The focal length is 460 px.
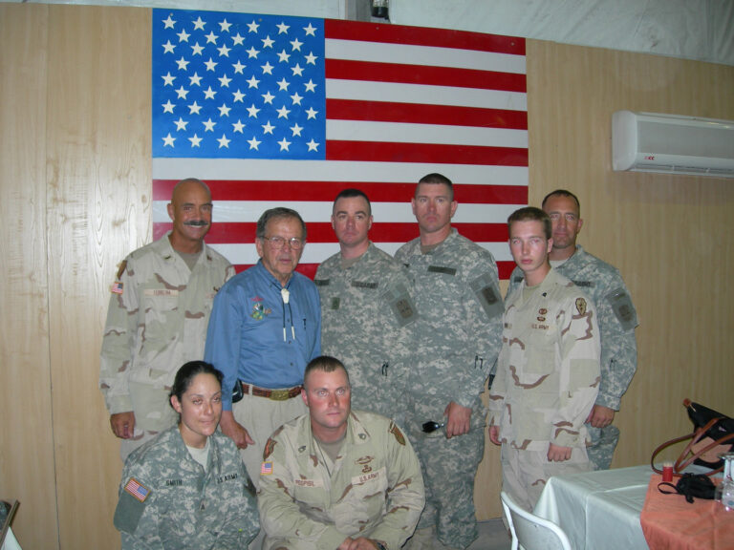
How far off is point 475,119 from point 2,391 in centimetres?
362

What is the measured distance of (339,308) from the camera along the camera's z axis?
2.58m

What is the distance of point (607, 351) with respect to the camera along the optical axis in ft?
8.95

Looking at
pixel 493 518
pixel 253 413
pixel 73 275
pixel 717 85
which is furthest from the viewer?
pixel 717 85

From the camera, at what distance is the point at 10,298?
111 inches

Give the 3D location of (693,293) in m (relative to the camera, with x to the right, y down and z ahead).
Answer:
(2.78, 0.16, 3.95)

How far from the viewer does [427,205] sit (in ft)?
8.72

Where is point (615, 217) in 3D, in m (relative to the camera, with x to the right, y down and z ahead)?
(2.02, -0.47, 3.79)

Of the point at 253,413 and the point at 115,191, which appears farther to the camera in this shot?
the point at 115,191

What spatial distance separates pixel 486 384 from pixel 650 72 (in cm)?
296

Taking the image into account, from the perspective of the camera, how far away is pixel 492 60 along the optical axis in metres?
3.52

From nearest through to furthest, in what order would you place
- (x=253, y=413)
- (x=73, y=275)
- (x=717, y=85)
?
(x=253, y=413) < (x=73, y=275) < (x=717, y=85)

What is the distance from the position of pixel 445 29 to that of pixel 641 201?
2130mm

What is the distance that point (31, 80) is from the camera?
112 inches

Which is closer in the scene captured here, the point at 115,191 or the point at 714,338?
the point at 115,191

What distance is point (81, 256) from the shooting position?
2.90 m

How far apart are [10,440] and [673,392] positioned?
15.8 ft

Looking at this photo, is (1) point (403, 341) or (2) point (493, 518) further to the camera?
(2) point (493, 518)

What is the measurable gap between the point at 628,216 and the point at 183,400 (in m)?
3.62

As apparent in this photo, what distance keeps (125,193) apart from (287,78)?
1306 millimetres

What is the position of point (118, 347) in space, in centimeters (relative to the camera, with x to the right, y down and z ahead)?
(-130, 38, 243)

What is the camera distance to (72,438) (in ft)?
9.42

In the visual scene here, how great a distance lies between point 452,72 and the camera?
136 inches
